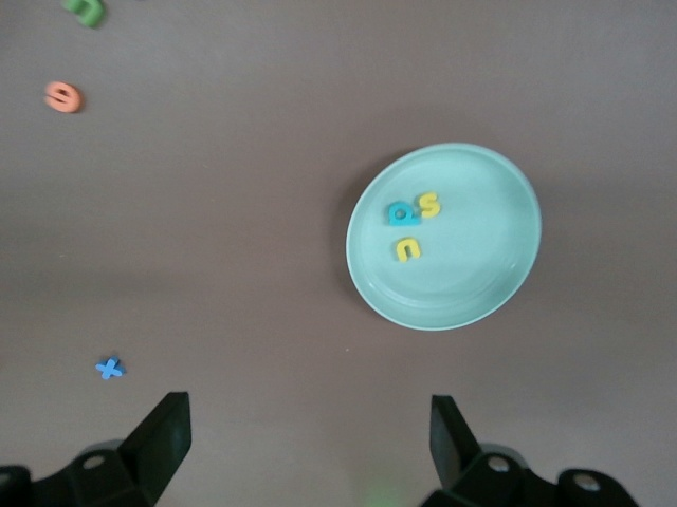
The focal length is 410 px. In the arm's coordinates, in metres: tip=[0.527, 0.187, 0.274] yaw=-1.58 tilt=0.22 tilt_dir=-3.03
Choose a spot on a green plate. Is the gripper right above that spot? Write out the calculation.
Green plate: at (498, 285)
Where the gripper would land: (320, 224)
Error right in the picture ≈ 0.192 m
Error up in the picture ≈ -0.068 m
Picture right, in the arm's axes = (cos(yaw), sin(yaw)) = (cos(-1.58), sin(-1.58)) = (-0.009, -1.000)
Picture up, in the arm's axes = (-sin(yaw), cos(yaw)) = (1.000, -0.009)
Move = error right × picture right + error up × picture up = 0.192 × (-0.009, -1.000) + (-0.068) × (1.000, -0.009) = (-0.070, -0.191) m
New position = tip + move = (0.527, 0.187) + (-0.070, -0.191) = (0.457, -0.004) m
Distance to move = √((-0.070)² + (-0.191)²) = 0.203 m
Lined up (within 0.02 m)? 0.203 ≥ 0.02, so no
